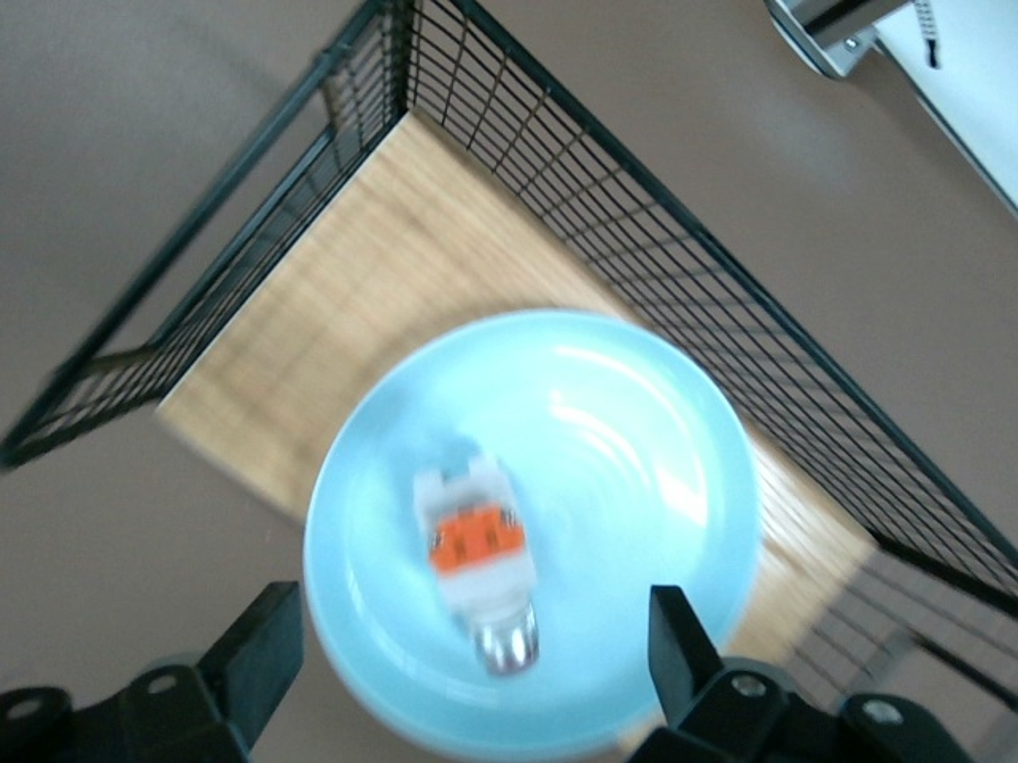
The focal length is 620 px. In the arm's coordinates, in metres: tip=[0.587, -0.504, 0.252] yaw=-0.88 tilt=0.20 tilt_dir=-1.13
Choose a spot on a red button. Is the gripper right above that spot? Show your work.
Red button: at (474, 549)
Where the gripper would land: (453, 543)
Offset right in the picture ≈ 0.008 m
Offset up in the picture ≈ -0.003 m
Picture right, in the arm's axes = (cos(yaw), sin(yaw)) = (cos(-0.88), sin(-0.88)) = (0.637, -0.771)
Picture up, in the arm's axes = (-sin(yaw), cos(yaw)) = (0.771, 0.637)
Move = offset right × picture right + offset up × picture up = 0.008 × (0.637, -0.771) + (-0.003) × (0.771, 0.637) = (0.003, -0.008) m
Target = tip + move = (0.587, -0.504) + (0.003, -0.008) = (0.590, -0.512) m
Length of the move = √(0.003² + (-0.008)²) = 0.009 m
Lined up (within 0.02 m)? 0.009 < 0.02, so yes
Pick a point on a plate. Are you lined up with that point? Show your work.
Plate: at (637, 479)
Where the gripper would land: (453, 543)
Offset right in the picture ≈ 0.082 m
Offset up in the picture ≈ 0.009 m
Picture right, in the arm's axes = (cos(yaw), sin(yaw)) = (cos(-0.88), sin(-0.88)) = (0.637, -0.771)
Picture up, in the arm's axes = (-sin(yaw), cos(yaw)) = (0.771, 0.637)
Move = offset right × picture right + offset up × picture up = 0.082 × (0.637, -0.771) + 0.009 × (0.771, 0.637) = (0.059, -0.057) m
Target = tip + move = (0.587, -0.504) + (0.059, -0.057) = (0.646, -0.561) m
Length of the move = √(0.059² + (-0.057)²) = 0.082 m
Lined up (within 0.02 m)? 0.082 ≥ 0.02, so no
